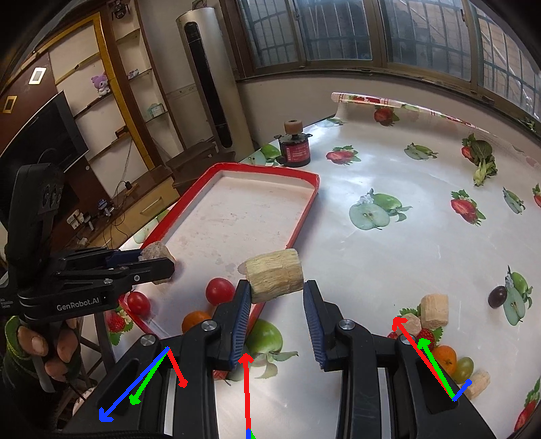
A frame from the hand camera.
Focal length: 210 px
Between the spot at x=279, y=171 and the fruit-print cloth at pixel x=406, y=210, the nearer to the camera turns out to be the fruit-print cloth at pixel x=406, y=210.
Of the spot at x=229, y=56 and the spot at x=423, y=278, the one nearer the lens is the spot at x=423, y=278.
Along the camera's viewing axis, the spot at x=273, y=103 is 1621 mm out.
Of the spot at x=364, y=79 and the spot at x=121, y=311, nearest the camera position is the spot at x=121, y=311.
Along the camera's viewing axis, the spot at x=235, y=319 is 79 mm out.
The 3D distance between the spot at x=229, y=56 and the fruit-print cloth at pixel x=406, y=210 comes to 2074 mm.
